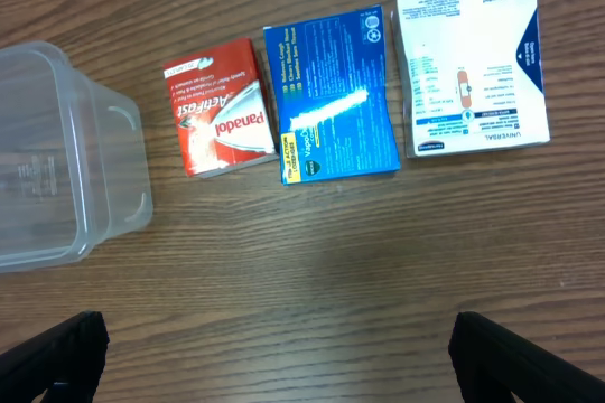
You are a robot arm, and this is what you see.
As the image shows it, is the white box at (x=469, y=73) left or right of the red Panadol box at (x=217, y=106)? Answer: right
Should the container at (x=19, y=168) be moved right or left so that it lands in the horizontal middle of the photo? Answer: right
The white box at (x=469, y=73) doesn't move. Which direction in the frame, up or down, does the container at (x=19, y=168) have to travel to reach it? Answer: up
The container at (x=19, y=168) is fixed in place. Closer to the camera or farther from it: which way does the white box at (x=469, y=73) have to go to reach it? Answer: farther
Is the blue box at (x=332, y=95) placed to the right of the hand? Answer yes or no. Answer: yes
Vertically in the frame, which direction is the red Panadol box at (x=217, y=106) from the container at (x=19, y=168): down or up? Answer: up
